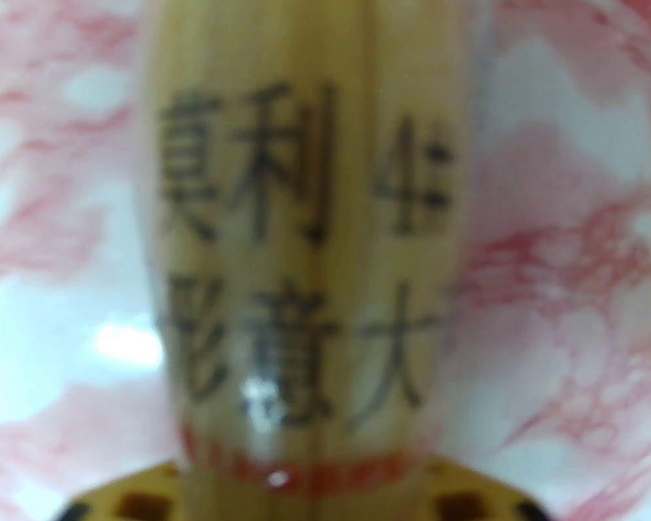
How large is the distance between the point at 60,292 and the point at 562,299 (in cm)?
11.9

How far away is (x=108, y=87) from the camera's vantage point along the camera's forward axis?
82 millimetres

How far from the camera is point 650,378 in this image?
0.309ft

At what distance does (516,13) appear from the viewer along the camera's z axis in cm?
7.8

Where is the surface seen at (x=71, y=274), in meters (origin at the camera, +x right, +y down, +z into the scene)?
(-0.059, 0.003, 0.091)

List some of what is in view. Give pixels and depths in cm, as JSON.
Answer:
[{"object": "pack", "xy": [303, 237], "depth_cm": 4.6}]

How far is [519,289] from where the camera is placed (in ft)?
0.29

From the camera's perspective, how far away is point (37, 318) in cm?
9.3

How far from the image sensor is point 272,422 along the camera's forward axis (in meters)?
0.05

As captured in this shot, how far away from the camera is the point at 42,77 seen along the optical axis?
82mm

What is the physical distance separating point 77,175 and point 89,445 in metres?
0.07

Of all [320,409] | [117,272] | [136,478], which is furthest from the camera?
[117,272]

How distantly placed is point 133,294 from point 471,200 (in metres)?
0.08

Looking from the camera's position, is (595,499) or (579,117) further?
(595,499)

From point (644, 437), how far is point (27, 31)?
0.692ft

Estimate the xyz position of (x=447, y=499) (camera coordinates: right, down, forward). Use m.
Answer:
(0.023, 0.044, 0.070)

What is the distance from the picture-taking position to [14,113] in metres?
0.08

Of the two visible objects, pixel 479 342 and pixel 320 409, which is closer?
pixel 320 409
